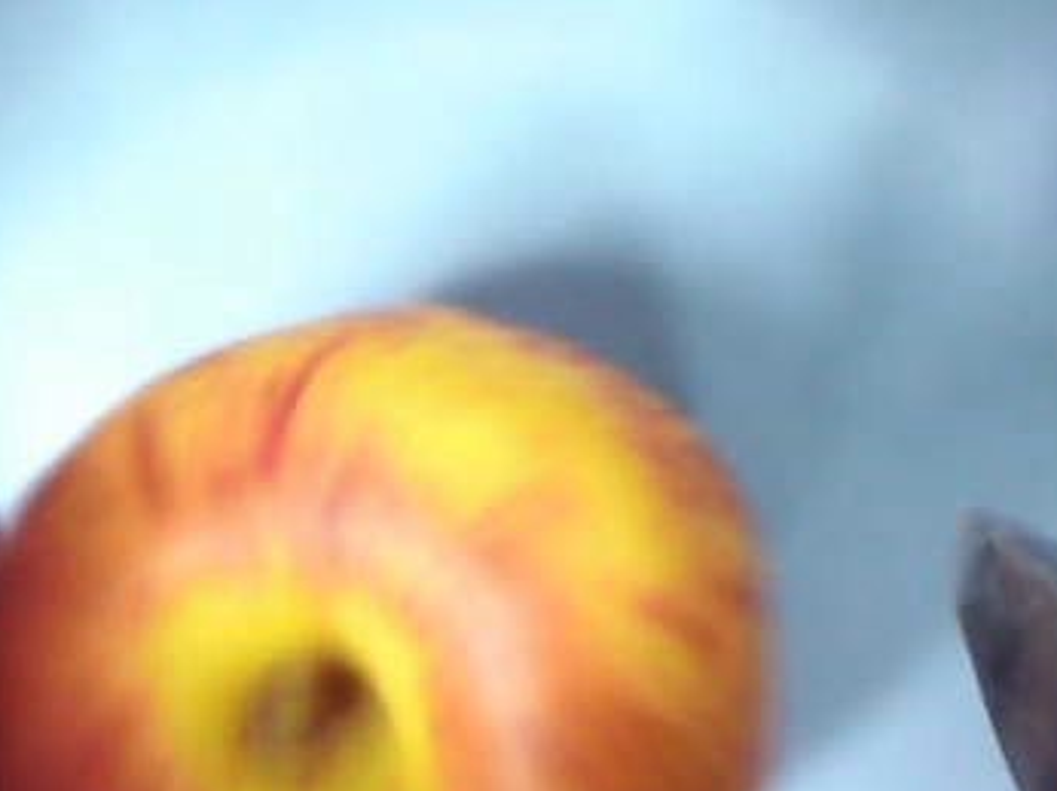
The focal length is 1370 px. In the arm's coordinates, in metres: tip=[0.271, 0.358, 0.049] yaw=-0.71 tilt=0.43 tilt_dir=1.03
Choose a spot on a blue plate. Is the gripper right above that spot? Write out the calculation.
Blue plate: at (716, 41)
Spot straight below the gripper: (502, 613)
Offset right in the image ≈ 0.021 m
Offset up in the image ≈ 0.059 m
Image right, in the arm's axes = (cos(yaw), sin(yaw)) = (cos(-0.71), sin(-0.71)) = (0.758, -0.652)
Image up, in the arm's axes = (-sin(yaw), cos(yaw)) = (0.652, 0.758)
Move = offset right · image right + offset up · image up = 0.021 · (0.758, -0.652) + 0.059 · (0.652, 0.758) = (0.054, 0.031) m
Target = tip + move = (0.271, 0.358) + (0.054, 0.031) = (0.325, 0.389) m
Length of the move = √(0.054² + 0.031²) = 0.062 m
Lined up (within 0.02 m)? 0.062 ≥ 0.02, so no
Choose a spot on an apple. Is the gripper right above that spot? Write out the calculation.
Apple: at (362, 670)
Spot straight below the gripper: (502, 613)
Offset right in the image ≈ -0.008 m
Offset up in the image ≈ 0.001 m
Image right, in the arm's axes = (cos(yaw), sin(yaw)) = (cos(-0.71), sin(-0.71)) = (0.758, -0.652)
Image up, in the arm's axes = (-sin(yaw), cos(yaw)) = (0.652, 0.758)
Move = offset right · image right + offset up · image up = -0.008 · (0.758, -0.652) + 0.001 · (0.652, 0.758) = (-0.005, 0.006) m
Target = tip + move = (0.271, 0.358) + (-0.005, 0.006) = (0.266, 0.364) m
Length of the move = √((-0.005)² + 0.006²) = 0.008 m
Lined up (within 0.02 m)? 0.008 < 0.02, so yes
